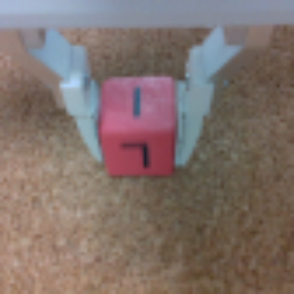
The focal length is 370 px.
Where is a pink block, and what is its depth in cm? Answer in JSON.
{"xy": [138, 120], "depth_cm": 16.8}
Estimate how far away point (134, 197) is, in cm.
18.4
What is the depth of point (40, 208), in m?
0.189
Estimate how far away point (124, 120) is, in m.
0.169
